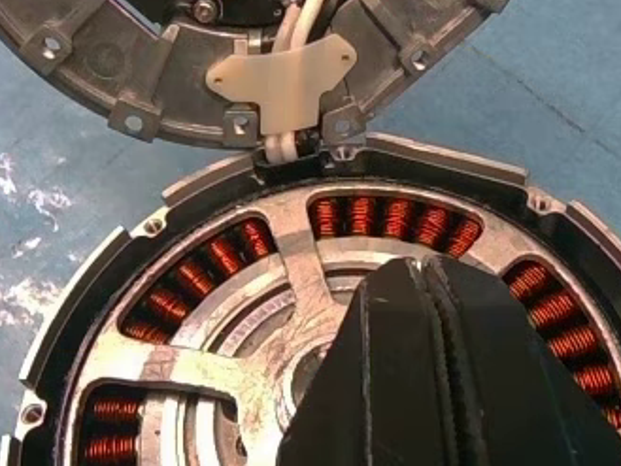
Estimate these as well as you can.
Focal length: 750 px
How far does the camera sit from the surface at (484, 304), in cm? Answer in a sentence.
From the lens, the surface at (484, 304) is about 8 centimeters away.
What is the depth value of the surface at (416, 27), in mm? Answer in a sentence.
The surface at (416, 27) appears at a camera distance of 119 millimeters.
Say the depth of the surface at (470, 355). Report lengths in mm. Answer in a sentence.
Along the camera's viewing axis, the surface at (470, 355) is 73 millimeters out.
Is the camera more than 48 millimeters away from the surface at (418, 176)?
Yes.
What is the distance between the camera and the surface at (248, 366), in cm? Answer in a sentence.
Measured from the camera, the surface at (248, 366) is 11 centimeters away.
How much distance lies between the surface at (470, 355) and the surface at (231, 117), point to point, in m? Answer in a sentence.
As the crow flies, the surface at (470, 355) to the surface at (231, 117) is 0.06 meters.
